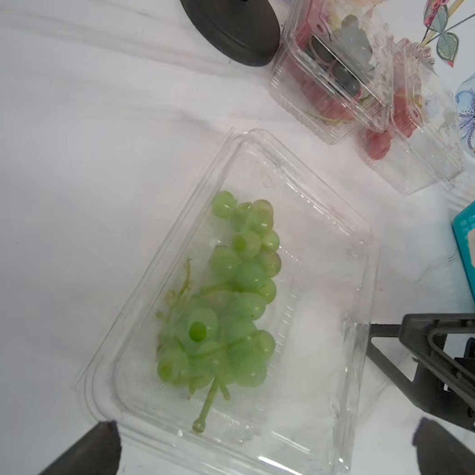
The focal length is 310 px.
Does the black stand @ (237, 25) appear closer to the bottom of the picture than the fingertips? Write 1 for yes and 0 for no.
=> 0.
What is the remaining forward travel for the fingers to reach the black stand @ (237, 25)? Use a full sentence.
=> The forward offset of the black stand @ (237, 25) from the gripper's fingertips along the tool axis is 11.7 in.
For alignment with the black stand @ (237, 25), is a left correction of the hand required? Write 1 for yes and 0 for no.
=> 1
